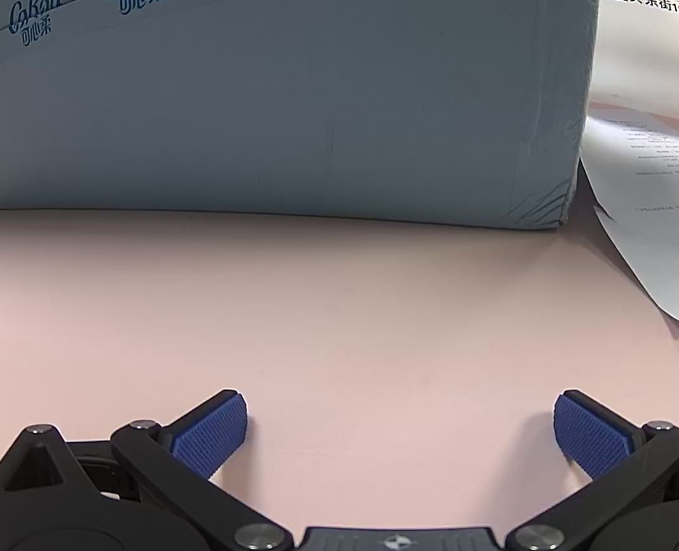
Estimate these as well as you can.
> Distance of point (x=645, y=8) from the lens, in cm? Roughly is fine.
33 cm
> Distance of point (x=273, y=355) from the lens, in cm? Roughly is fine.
19 cm
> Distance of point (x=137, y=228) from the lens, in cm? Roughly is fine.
28 cm
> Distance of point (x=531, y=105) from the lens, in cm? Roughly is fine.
20 cm
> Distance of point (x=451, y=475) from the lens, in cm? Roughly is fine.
14 cm
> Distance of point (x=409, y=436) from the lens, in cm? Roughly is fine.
15 cm
